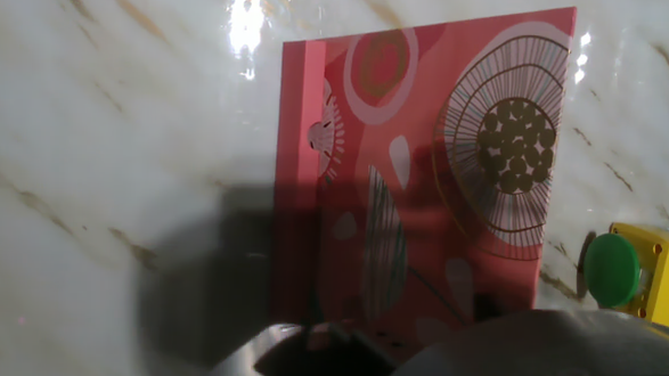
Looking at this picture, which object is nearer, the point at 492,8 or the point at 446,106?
the point at 446,106

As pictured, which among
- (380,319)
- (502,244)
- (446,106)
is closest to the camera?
(502,244)

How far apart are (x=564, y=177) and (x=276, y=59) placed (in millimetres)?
265

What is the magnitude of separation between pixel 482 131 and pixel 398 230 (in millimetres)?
86

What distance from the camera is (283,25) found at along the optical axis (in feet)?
1.285

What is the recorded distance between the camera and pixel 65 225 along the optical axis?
39.2 centimetres

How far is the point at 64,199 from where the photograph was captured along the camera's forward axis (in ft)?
1.278

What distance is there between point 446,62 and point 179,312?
28.8 cm

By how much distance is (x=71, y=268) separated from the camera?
398 mm

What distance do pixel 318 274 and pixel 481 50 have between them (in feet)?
0.689

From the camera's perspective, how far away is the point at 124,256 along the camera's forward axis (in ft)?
1.323

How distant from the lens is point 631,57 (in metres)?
0.439

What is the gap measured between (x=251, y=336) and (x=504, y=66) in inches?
11.82

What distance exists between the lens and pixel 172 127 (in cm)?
39.2

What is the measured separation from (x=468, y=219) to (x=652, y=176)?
0.952 feet

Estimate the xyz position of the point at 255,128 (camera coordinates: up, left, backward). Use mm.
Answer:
(47, 61, -402)

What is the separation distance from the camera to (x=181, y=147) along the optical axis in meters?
0.396

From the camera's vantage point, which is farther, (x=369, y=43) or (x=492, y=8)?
(x=492, y=8)

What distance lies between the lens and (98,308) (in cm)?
40.7

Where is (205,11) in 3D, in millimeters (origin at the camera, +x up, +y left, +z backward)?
(130, 95, -382)

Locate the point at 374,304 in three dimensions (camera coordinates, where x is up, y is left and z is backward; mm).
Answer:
(-76, -26, -336)

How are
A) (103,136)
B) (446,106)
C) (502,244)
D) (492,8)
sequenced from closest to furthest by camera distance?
1. (502,244)
2. (446,106)
3. (103,136)
4. (492,8)

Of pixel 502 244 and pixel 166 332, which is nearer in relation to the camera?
pixel 502 244
